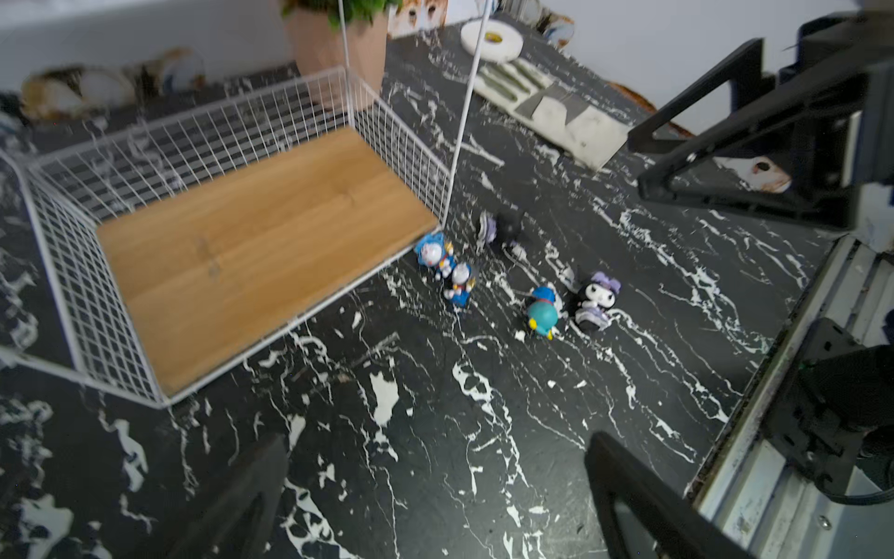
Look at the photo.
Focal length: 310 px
Operator: If you want to line up with the potted plant located at (327, 51), is it a left or a right move?
Robot: left
Operator: gripper cam: up or down to line up with the potted plant located at (327, 51)?
Robot: up
Operator: Along the viewing direction, how far away is the potted plant located at (327, 51) (metres)?
Robot: ~0.362 m
